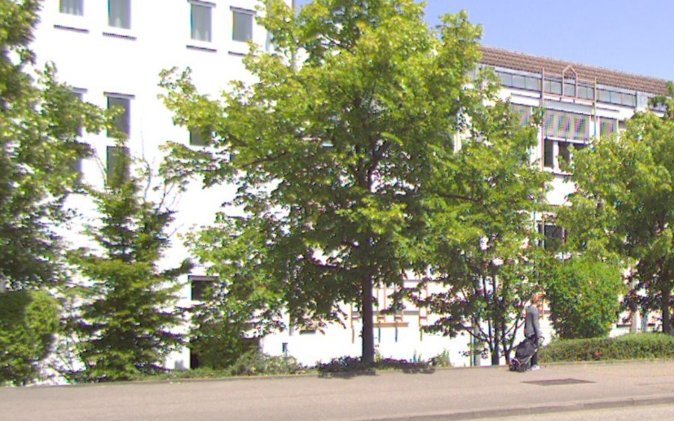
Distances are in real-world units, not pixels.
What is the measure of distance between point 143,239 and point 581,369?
29.7ft

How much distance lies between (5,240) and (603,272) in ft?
41.3

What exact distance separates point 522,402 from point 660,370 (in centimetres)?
521

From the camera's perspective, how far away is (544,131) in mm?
29720

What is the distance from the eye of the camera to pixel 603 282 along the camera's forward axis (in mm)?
18639

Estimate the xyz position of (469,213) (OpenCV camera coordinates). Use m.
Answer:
(2.84, 0.05, 16.96)

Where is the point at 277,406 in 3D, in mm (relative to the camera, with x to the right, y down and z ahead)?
(-791, 2609, 11252)

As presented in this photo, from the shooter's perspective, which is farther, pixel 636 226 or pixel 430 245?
pixel 636 226

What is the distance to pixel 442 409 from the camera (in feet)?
36.4

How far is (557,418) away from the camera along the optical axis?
10.2 meters

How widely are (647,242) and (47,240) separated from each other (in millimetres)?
13750

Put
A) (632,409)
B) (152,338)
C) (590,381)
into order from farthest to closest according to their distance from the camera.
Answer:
(152,338)
(590,381)
(632,409)

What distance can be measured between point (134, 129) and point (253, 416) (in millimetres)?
15188

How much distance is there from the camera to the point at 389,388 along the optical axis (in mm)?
13126

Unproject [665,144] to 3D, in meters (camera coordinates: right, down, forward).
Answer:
(8.39, -1.69, 19.65)

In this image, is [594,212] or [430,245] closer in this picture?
[430,245]

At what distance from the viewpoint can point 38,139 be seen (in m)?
13.7

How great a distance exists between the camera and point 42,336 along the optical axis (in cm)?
1494

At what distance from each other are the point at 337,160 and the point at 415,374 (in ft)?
13.3

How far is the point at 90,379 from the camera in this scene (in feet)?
47.0

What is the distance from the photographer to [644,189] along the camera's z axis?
20947mm

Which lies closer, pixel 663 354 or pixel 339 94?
pixel 339 94

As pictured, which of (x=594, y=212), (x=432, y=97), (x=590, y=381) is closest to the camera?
(x=590, y=381)
